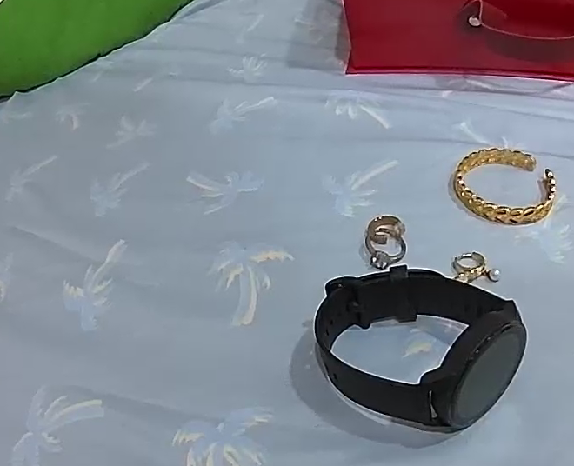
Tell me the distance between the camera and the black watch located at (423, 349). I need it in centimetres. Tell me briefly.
Close to 21.6 cm.

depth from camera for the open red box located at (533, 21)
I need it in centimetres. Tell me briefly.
Looks like 34.7 cm.

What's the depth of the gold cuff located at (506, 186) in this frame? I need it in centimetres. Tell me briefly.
About 28.7 cm.

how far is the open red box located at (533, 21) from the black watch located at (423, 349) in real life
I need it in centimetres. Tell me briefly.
About 27.7 cm, straight-line.

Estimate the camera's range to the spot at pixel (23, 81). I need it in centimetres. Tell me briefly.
It's about 52.6 cm away.

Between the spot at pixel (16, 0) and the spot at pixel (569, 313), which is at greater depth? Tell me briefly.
The spot at pixel (16, 0), it's more distant.

